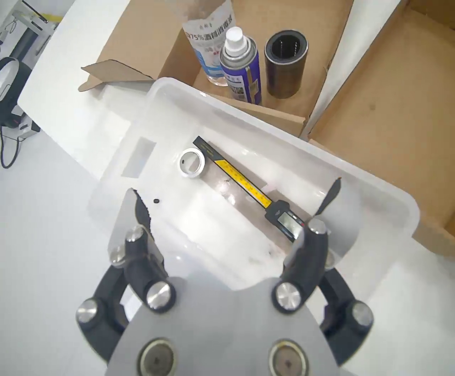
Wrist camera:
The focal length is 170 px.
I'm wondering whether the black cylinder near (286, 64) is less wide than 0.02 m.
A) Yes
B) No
B) No
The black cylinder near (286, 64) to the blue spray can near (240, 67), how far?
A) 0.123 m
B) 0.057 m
B) 0.057 m
